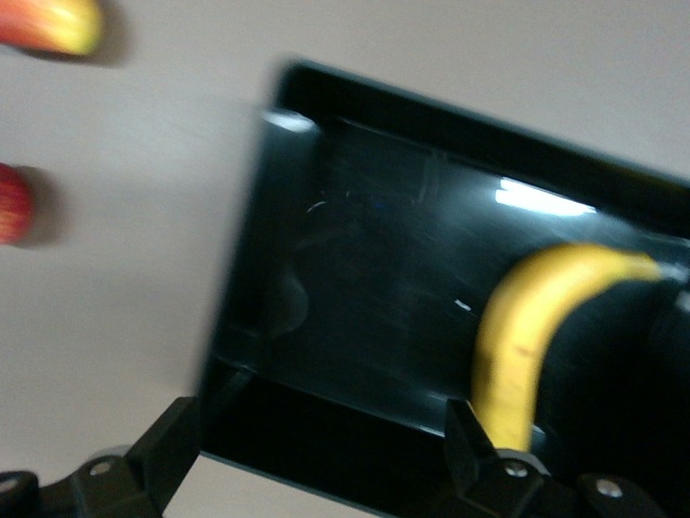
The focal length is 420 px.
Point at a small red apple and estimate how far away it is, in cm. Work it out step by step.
Location: (12, 206)
Opposite edges: (17, 171), (17, 242)
Apparent size = 242 - 171 = 71 px
Actual size ≈ 5.8 cm
Distance from the camera = focal length × actual size / apparent size = 420 × 5.8 / 71 = 34.3 cm
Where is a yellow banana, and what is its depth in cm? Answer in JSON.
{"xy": [523, 335], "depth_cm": 29.1}
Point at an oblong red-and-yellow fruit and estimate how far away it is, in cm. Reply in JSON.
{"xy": [49, 23], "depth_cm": 28.4}
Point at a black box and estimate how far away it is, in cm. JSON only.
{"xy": [368, 259], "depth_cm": 33.2}
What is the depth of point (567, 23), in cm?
29.1
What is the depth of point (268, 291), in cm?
34.3
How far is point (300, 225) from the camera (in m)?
0.333
